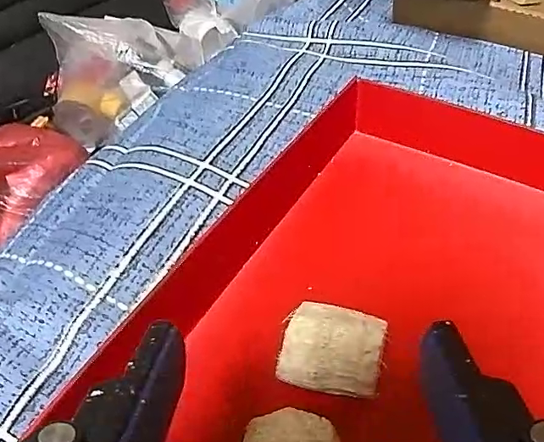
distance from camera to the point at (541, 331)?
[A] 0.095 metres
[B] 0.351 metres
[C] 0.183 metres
[C] 0.183 metres
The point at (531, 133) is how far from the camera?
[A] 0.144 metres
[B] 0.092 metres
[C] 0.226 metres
[C] 0.226 metres
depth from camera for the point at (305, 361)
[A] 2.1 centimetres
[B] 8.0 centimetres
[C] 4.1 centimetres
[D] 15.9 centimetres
[D] 15.9 centimetres
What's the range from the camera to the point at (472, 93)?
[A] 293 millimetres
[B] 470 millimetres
[A] 293 millimetres
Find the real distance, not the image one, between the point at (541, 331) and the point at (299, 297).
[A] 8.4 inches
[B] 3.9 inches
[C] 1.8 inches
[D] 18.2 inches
[B] 3.9 inches
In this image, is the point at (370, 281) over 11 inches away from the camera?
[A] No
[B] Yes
[A] No
